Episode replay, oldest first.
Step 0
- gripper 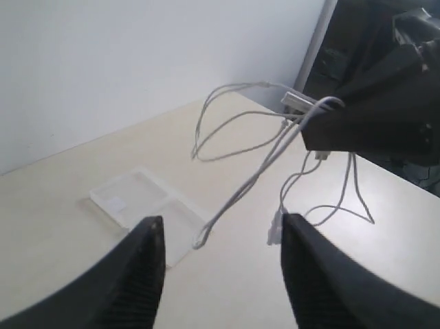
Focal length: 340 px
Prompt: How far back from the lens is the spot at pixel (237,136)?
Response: Its depth is about 80.1 centimetres.

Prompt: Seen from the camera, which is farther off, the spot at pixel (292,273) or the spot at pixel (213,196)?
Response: That would be the spot at pixel (213,196).

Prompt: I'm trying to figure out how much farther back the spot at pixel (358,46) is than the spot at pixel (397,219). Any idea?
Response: That's about 153.9 centimetres.

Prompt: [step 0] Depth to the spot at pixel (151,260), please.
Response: Depth: 9.9 centimetres.

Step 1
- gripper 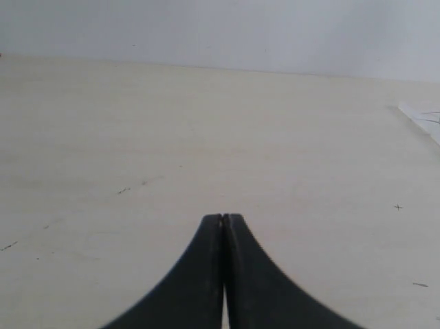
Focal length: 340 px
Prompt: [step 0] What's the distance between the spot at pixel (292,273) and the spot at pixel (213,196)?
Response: About 51.1 centimetres.

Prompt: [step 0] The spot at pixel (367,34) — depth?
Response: Estimated at 215.2 centimetres.

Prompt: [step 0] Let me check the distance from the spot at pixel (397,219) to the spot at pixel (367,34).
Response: Estimated: 181.8 centimetres.

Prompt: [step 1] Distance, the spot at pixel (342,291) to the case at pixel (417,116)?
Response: They're about 42.6 centimetres apart.

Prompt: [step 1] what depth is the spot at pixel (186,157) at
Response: 43.0 centimetres from the camera.

